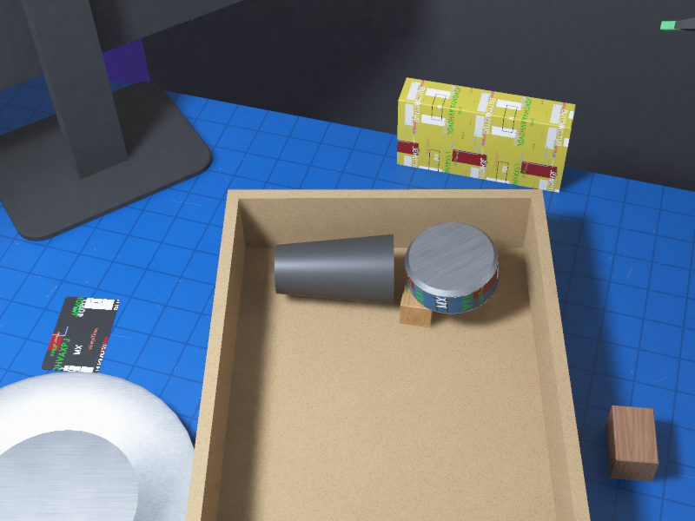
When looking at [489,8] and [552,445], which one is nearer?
[552,445]

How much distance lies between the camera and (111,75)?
2.236 meters

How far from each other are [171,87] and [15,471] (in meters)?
0.943

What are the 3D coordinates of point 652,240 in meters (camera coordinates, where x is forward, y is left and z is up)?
(1.047, -0.307, 0.021)

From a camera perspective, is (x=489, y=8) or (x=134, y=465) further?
(x=489, y=8)

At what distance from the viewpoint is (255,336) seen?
0.975 m

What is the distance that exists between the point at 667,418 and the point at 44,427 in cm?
54.5

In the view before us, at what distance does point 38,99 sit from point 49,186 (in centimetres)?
15.8

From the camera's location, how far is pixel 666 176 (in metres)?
1.538

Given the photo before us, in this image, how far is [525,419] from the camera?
2.986 ft

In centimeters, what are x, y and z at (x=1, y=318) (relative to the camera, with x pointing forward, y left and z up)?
(99.9, 33.2, -5.5)

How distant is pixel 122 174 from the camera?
1108mm

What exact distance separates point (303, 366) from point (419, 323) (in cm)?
11.6

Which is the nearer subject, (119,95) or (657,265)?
(657,265)

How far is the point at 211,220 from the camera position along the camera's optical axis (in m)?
1.076

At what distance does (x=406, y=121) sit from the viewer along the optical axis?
107.4 cm

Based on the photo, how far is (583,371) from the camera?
94.6 centimetres
